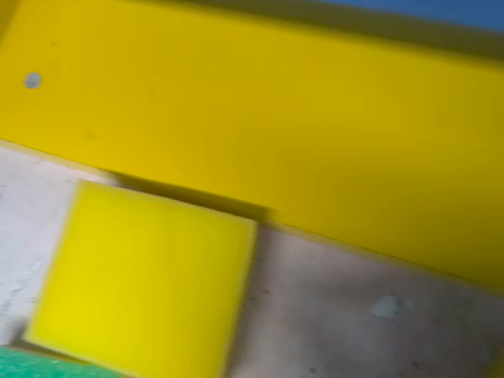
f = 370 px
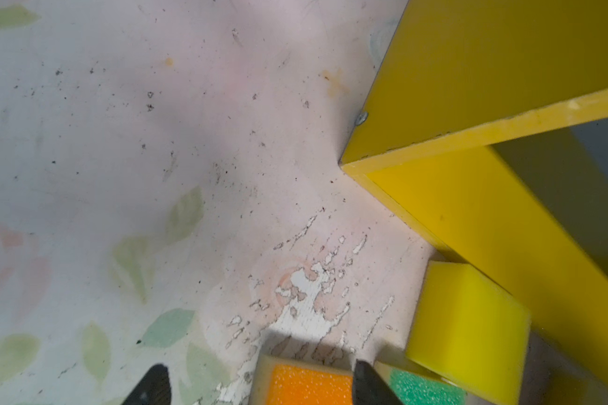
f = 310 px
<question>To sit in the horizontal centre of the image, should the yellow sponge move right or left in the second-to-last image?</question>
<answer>Right.</answer>
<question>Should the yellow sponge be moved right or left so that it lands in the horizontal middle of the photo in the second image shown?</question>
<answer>Left.</answer>
